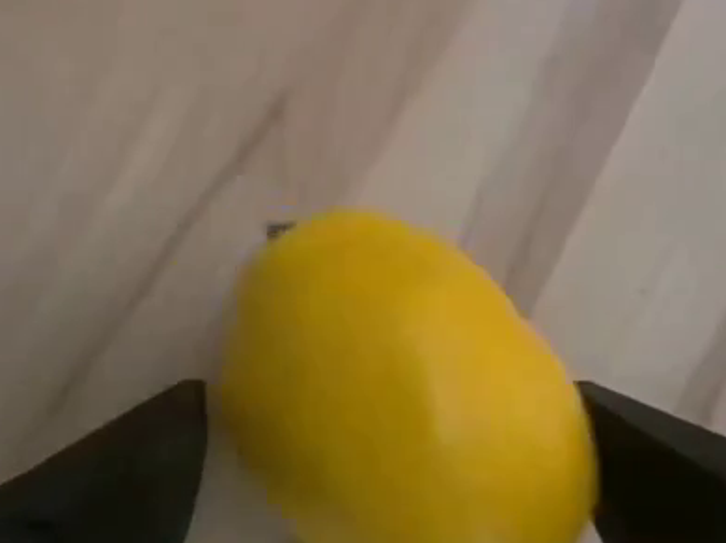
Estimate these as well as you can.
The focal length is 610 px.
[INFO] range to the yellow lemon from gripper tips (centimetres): 3.2
